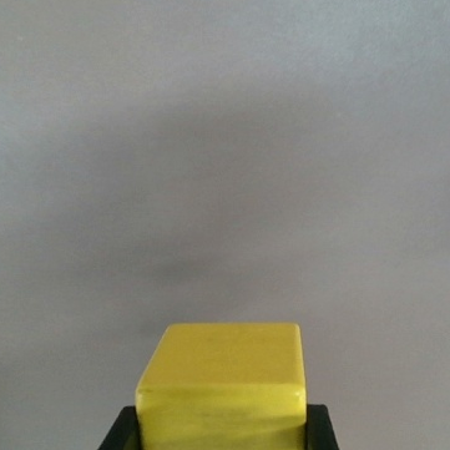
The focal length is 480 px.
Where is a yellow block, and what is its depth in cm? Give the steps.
Pixel: (222, 419)
Edge pixels: (137, 424), (306, 424)
Size in pixels = 306 - 137 = 169 px
Physical size ≈ 5.0 cm
Depth = focal length × physical size / size in pixels = 480 × 5.0 / 169 = 14.2 cm
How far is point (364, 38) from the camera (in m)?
0.296
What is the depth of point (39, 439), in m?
0.425
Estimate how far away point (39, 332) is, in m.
0.385
